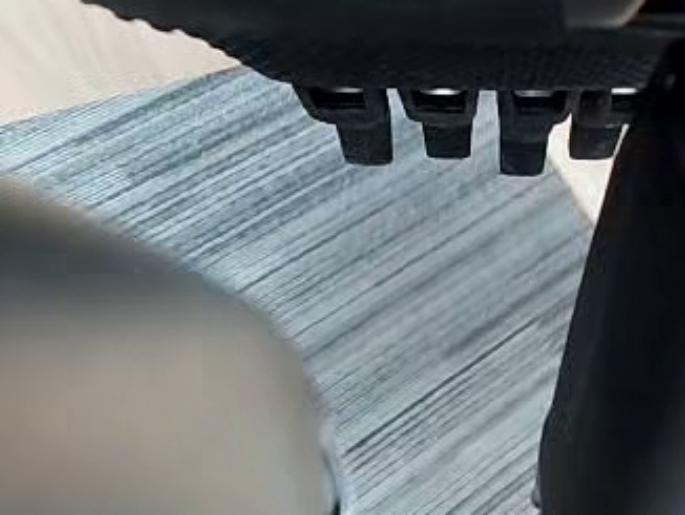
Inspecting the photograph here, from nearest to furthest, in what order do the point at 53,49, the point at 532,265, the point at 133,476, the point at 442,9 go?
1. the point at 442,9
2. the point at 133,476
3. the point at 53,49
4. the point at 532,265

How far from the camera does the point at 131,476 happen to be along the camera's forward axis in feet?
0.488

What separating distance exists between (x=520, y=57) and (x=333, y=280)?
1.895 ft

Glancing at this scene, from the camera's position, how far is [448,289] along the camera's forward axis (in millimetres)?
641

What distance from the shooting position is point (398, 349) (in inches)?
24.83

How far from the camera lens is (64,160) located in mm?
661

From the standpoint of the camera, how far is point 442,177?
2.167 feet

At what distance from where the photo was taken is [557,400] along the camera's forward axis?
0.070 m

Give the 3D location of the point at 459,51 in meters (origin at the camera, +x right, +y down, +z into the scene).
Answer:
(0.013, -0.024, 0.071)

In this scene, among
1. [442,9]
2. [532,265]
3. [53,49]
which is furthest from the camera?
[532,265]

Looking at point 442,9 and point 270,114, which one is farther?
point 270,114

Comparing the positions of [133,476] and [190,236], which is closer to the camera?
[133,476]

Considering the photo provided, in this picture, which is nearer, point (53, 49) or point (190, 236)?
point (53, 49)

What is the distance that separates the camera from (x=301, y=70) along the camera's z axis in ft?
0.271

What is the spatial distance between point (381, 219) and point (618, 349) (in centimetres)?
60.1

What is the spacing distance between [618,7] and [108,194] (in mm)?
651

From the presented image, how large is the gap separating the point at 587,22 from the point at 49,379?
0.463 ft

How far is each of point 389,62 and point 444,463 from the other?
1.931 ft

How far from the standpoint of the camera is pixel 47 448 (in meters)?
0.142

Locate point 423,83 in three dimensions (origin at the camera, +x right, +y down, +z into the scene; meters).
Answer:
(0.010, -0.022, 0.081)

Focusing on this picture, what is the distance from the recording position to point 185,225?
0.652 metres

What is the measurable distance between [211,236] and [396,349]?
208 millimetres

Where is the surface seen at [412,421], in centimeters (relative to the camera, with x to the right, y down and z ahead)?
(6.9, 16.2, 61.9)
